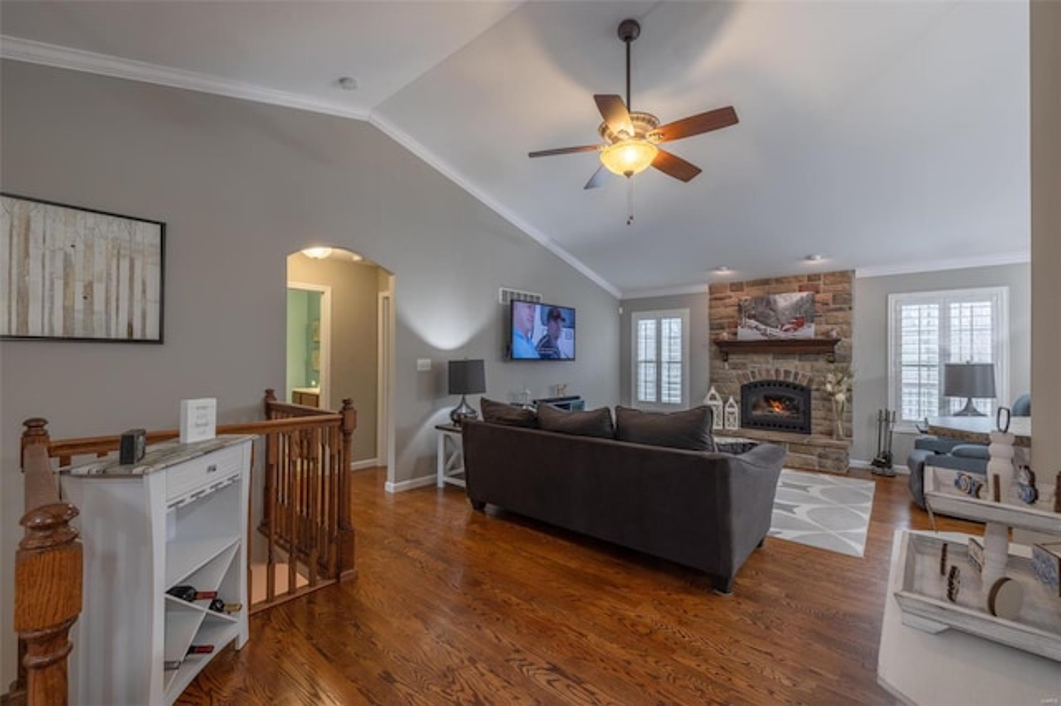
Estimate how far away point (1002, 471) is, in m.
1.332
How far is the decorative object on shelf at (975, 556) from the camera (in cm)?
112.0
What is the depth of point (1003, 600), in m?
0.884
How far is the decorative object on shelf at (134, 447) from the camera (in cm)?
166.5
